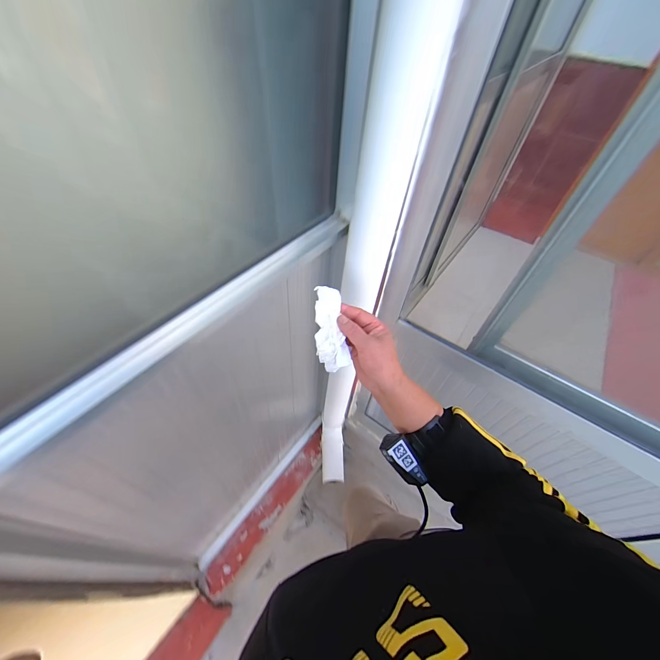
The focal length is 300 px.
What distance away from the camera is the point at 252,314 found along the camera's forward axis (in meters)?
0.467

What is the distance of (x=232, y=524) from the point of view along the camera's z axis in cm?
89.4

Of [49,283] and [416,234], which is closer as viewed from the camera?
[416,234]

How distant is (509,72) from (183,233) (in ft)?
3.588

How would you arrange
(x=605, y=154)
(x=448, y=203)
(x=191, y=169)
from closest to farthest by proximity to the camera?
(x=605, y=154)
(x=191, y=169)
(x=448, y=203)

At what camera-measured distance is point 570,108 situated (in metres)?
1.384

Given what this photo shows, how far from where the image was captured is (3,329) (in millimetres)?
606

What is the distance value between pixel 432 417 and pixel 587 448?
1.499 ft

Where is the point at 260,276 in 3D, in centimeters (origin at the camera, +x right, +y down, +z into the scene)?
(-10.1, -7.7, 43.4)

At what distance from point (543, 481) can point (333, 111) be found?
54.4 cm

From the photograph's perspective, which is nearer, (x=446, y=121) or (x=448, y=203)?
(x=446, y=121)

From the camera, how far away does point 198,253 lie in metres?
0.934

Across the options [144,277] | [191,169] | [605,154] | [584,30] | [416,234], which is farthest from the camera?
[584,30]

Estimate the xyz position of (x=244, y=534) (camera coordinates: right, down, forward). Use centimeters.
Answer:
(-25.9, 61.8, 90.1)

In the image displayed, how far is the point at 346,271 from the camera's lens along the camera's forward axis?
0.550 m

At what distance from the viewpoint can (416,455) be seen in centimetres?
38.1

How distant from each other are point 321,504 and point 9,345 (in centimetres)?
102.1

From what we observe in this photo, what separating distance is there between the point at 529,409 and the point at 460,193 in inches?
36.95

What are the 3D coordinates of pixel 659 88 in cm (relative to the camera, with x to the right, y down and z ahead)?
(35.1, -25.7, 31.9)

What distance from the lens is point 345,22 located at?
344 mm

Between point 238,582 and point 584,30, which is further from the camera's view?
point 584,30

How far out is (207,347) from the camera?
420 millimetres

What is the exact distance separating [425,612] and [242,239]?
0.992 metres
